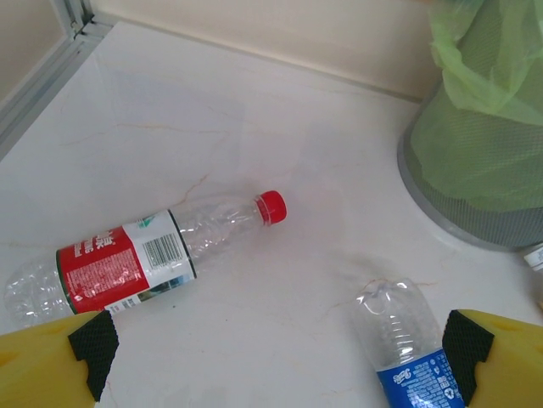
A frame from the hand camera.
Q1. To tow the red-capped bottle @ (128, 264) over to the blue-labelled bottle @ (415, 352), which way should the robot drag it, right or left?
A1. right

Q2. Would a coin placed midway between the red-capped bottle @ (128, 264) and the blue-labelled bottle @ (415, 352) be on the left of the blue-labelled bottle @ (415, 352) in the photo?
A2. yes

